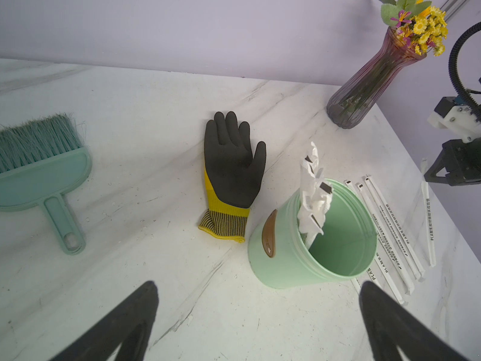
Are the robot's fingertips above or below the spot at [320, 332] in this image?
above

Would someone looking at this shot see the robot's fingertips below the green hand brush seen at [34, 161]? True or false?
true

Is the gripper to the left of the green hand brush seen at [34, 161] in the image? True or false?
false

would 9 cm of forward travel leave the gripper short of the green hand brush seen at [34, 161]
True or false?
true

